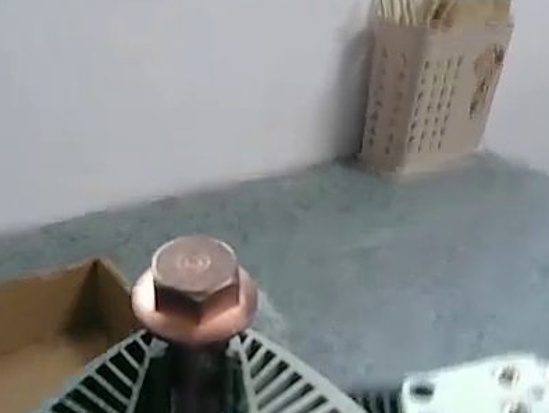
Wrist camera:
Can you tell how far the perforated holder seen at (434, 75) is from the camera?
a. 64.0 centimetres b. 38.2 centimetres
a.
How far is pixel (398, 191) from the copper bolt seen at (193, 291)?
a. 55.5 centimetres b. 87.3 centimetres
a.
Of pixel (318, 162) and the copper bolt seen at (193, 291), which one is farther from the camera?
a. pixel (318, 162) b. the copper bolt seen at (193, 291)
a.
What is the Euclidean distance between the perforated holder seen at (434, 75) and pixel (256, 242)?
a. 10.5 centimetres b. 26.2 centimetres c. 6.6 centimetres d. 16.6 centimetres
b.
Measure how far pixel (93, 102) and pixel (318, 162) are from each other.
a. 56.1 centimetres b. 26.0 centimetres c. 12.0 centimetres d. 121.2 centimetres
b.
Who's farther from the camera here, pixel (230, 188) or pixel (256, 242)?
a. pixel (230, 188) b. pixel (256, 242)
a.
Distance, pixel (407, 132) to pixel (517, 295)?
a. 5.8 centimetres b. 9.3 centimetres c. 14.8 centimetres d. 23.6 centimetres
d.
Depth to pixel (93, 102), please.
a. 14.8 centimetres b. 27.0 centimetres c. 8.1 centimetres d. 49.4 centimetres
d.
